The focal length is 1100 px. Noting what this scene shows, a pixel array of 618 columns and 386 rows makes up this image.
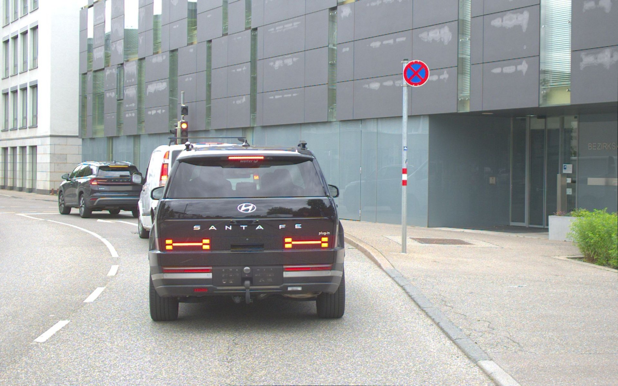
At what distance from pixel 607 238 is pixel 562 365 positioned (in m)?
8.76

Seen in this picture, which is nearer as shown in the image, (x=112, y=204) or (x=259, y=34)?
(x=112, y=204)

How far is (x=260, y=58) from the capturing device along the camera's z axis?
36.5 meters

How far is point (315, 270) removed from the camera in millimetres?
9764

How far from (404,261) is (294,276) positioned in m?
6.91

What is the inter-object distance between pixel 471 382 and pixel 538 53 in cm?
1642

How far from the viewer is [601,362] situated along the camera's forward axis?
28.0 ft

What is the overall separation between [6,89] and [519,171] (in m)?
53.6

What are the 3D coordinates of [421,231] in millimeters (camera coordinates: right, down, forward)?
(2514, 914, 24226)

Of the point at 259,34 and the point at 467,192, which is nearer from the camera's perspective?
the point at 467,192

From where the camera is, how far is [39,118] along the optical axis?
6594 centimetres

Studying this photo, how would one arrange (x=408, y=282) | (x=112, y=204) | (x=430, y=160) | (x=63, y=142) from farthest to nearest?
(x=63, y=142), (x=112, y=204), (x=430, y=160), (x=408, y=282)

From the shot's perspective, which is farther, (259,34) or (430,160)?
(259,34)

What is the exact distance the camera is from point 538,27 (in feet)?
76.4

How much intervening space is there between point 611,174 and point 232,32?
56.0 ft

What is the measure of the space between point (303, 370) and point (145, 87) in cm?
3999

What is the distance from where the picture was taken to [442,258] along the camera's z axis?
56.3 ft

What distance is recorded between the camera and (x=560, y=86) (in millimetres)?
22913

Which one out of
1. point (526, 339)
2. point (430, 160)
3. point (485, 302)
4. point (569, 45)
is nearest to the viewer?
point (526, 339)

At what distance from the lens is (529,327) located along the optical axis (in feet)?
33.7

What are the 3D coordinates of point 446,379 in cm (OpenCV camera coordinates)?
(101, 137, 800)

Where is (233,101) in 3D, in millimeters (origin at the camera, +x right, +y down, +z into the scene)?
(-2572, -3041, 38451)

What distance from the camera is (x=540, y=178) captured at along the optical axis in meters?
27.7
